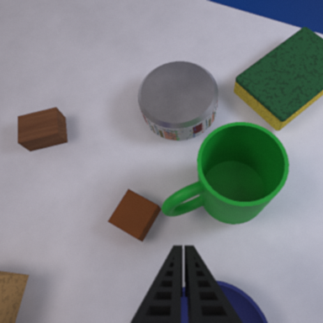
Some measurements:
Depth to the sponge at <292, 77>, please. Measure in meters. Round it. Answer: Approximately 0.28 meters.
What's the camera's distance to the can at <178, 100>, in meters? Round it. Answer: Approximately 0.28 meters.
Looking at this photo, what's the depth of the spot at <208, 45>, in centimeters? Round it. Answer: Approximately 35 centimeters.
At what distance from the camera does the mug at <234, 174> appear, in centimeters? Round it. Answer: Approximately 27 centimeters.
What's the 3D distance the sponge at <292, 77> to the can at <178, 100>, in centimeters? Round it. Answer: Approximately 12 centimeters.
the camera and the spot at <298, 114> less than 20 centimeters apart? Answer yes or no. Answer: No.
